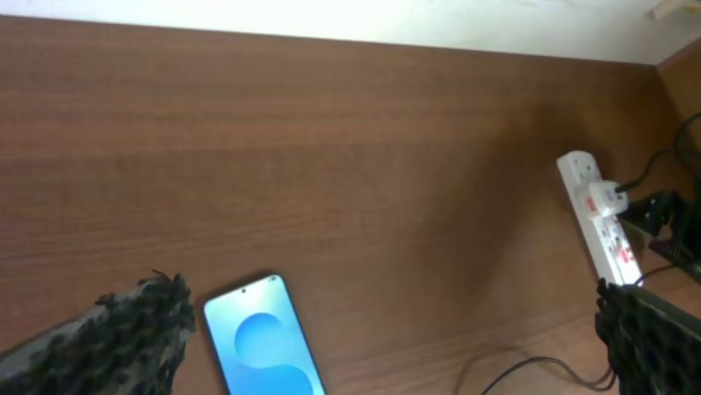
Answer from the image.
**In this wrist-cam shot, is the phone on the left or the right side of the fingers? Tell me briefly.**
Easy: left.

**How far should I advance the hand so its fingertips are level with the phone? Use cm. Tell me briefly.**
I'd say 20.1 cm.

